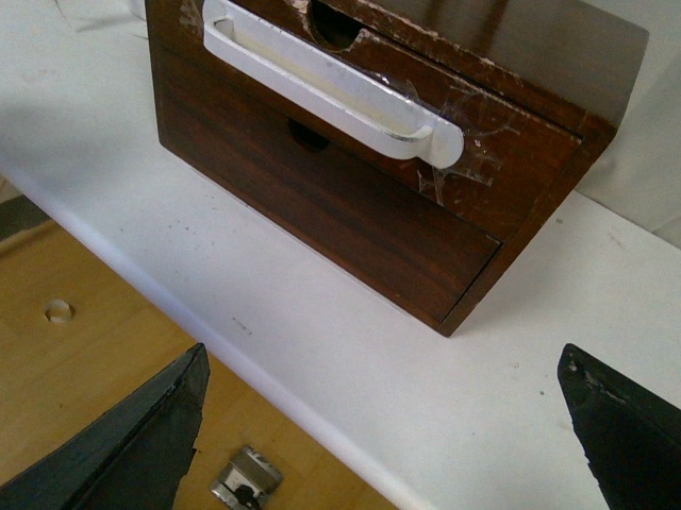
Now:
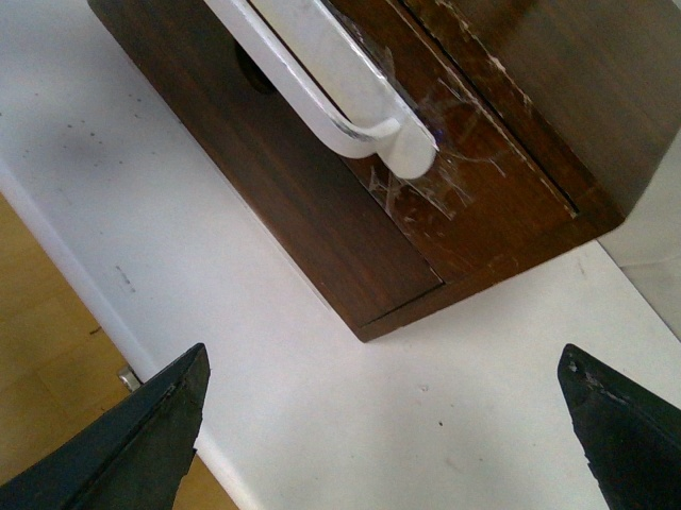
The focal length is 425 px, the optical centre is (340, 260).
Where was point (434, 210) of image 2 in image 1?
[476, 184]
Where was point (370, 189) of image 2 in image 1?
[420, 190]
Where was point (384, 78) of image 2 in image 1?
[411, 101]
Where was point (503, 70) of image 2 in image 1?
[493, 64]
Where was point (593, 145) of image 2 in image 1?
[573, 92]
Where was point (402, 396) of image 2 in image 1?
[498, 376]
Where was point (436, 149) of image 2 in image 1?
[463, 135]
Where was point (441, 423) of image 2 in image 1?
[541, 392]
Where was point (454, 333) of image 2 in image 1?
[523, 315]
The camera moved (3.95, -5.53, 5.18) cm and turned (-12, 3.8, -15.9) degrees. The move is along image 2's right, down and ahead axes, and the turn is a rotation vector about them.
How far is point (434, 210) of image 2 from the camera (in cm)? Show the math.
In image 1: (476, 184)
Lens distortion: small
With the camera's turn undone = (476, 184) rotated by (12, -3.8, 15.9) degrees = (480, 130)
Shift in y = 130 - 210 = -80 px
Pixels from centre = 130 - 260 = -130 px
Depth = (focal length * move down - pixels from centre * move ahead) / shift = (425 * (-5.53) - (-130) * 5.18) / (-80) = (-2350.25 - (-673.4)) / (-80) = -1676.85 / (-80) = 21.0 cm
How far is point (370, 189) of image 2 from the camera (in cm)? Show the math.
In image 1: (420, 190)
Lens distortion: small
With the camera's turn undone = (420, 190) rotated by (12, -3.8, 15.9) degrees = (424, 119)
Shift in y = 119 - 189 = -70 px
Pixels from centre = 119 - 260 = -141 px
Depth = (focal length * move down - pixels from centre * move ahead) / shift = (425 * (-5.53) - (-141) * 5.18) / (-70) = (-2350.25 - (-730.38)) / (-70) = -1619.87 / (-70) = 23.1 cm
